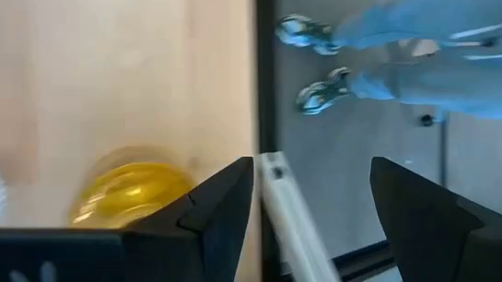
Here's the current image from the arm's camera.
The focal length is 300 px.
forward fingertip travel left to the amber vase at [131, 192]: 2.6 in.
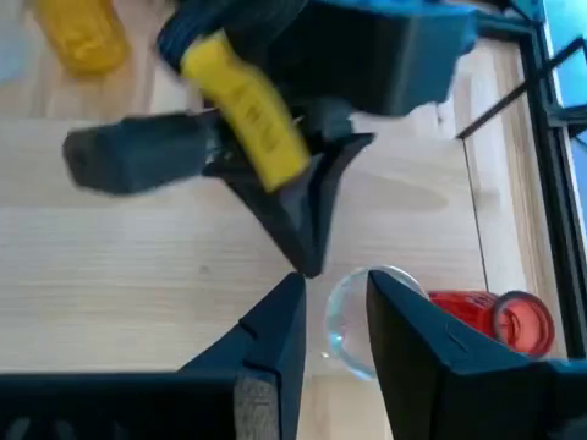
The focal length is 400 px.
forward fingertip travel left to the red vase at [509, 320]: 3.4 in.
